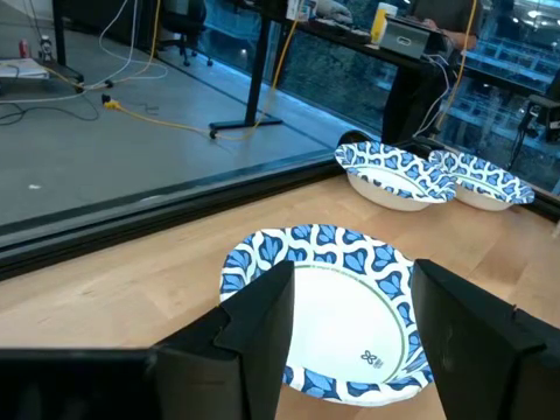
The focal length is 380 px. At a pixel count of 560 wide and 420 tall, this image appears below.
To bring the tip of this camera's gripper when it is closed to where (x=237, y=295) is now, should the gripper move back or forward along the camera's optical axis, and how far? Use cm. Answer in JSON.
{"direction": "back", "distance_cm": 2.5}

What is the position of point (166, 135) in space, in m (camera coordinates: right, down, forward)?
(-0.717, -0.472, 2.502)

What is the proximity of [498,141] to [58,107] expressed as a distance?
309.7 cm

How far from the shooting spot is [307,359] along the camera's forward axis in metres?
0.274

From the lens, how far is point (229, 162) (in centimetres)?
236.4

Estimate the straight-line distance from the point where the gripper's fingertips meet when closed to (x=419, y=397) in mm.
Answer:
214

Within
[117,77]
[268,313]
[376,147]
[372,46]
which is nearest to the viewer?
[268,313]

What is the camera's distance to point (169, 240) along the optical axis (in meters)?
0.362

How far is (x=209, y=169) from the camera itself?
2239 millimetres

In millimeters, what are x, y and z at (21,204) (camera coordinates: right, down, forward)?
(-1062, -21, 1674)

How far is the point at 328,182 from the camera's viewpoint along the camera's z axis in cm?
55.0

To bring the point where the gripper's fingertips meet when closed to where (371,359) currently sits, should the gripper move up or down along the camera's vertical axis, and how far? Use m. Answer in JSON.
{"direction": "down", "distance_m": 0.096}

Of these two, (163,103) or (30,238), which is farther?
(163,103)

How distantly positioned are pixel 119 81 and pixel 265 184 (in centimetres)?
307.5

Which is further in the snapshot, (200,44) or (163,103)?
(200,44)

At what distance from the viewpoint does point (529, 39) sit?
8.403ft

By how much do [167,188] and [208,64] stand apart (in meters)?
2.458

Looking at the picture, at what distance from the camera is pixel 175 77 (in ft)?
11.669

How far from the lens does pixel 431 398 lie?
26.8 centimetres

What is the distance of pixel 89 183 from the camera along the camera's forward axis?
1878 mm

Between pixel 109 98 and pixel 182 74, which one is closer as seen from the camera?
pixel 109 98

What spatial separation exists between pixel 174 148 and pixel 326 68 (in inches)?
68.00

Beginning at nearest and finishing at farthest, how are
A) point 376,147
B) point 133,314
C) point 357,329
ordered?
1. point 133,314
2. point 357,329
3. point 376,147

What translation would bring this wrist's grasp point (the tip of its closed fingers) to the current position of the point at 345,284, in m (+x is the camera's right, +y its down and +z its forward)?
(0.039, 0.049, 0.238)

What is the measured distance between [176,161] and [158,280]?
2.016m

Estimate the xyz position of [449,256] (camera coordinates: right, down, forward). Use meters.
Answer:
(0.210, 0.057, 0.447)

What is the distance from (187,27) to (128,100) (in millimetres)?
1244
